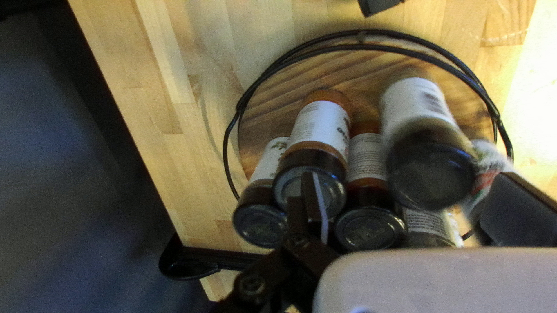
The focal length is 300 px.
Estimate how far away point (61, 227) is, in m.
0.443
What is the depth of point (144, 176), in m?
0.594
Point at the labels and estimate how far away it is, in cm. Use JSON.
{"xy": [318, 126], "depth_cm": 20.8}
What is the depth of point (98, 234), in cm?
50.0
